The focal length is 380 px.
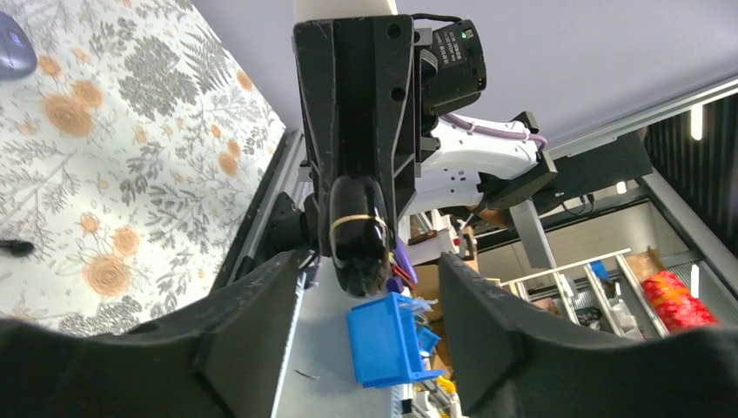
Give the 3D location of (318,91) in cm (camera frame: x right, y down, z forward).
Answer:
(-2.7, -6.2, 19.2)

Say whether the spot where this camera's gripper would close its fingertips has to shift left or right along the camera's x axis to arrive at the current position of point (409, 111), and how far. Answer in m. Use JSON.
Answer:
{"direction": "right", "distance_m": 0.024}

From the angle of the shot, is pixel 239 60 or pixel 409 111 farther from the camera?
pixel 239 60

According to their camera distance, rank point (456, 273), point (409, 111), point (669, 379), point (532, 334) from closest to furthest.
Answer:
point (669, 379) < point (532, 334) < point (456, 273) < point (409, 111)

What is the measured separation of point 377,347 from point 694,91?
31.38 inches

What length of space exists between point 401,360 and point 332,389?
0.126 meters

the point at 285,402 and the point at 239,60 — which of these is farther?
the point at 239,60

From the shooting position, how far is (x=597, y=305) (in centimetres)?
381.4

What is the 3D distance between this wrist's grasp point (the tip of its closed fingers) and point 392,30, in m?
0.123

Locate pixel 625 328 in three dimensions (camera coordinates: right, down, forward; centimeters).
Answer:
(238.1, 108.2, 346.4)

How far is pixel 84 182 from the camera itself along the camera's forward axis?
1.231ft

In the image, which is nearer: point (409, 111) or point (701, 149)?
point (409, 111)

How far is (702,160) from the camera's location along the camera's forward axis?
3.576 m

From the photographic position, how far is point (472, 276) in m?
0.115

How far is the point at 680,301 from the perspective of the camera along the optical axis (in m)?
3.280

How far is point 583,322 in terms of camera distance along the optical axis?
3.789m

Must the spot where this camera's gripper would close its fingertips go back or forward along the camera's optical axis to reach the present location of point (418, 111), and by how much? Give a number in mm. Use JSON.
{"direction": "forward", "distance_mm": 72}

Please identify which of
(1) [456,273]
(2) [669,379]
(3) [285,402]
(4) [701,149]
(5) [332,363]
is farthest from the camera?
(4) [701,149]

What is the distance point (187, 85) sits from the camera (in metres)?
0.561

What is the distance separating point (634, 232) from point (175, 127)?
487.5 centimetres

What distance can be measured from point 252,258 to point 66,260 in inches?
9.40

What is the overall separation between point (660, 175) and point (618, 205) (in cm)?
57.9

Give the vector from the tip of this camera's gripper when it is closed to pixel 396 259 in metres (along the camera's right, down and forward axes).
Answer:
(0.076, 0.117, 0.933)

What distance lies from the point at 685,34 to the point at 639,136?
26.7 cm

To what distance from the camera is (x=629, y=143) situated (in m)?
0.898

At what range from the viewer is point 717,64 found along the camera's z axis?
706 millimetres

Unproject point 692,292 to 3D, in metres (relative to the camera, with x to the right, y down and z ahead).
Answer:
(3.142, 0.773, 3.615)
